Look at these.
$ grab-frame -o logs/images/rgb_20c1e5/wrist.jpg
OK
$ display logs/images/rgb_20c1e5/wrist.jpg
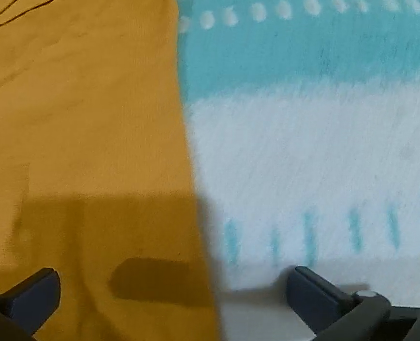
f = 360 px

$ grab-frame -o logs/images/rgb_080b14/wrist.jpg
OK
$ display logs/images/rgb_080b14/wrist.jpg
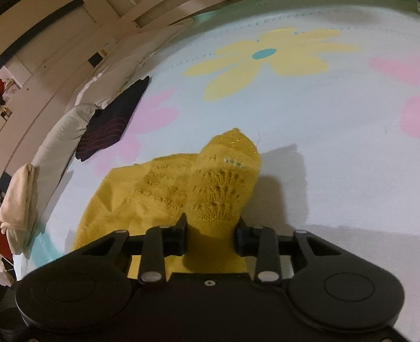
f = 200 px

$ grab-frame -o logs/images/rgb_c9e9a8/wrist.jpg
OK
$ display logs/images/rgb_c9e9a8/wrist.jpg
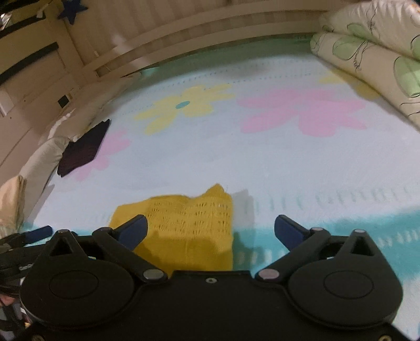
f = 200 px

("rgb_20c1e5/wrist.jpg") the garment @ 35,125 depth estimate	21 centimetres
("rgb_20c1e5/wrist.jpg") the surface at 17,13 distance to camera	28 centimetres
